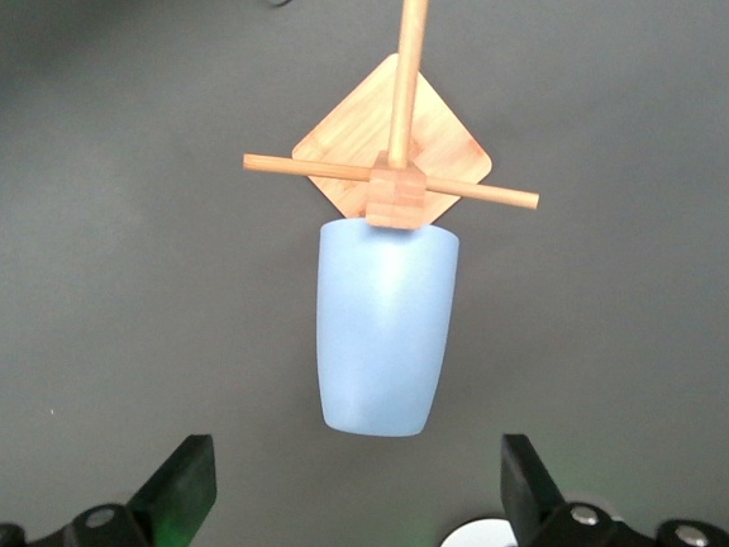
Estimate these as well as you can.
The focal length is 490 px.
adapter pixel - Not visible.
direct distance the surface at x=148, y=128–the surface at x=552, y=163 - 44.9 cm.
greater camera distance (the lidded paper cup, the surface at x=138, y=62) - Lidded paper cup not visible.
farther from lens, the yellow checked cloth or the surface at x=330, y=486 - Yellow checked cloth not visible.
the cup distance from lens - 24.1 cm.
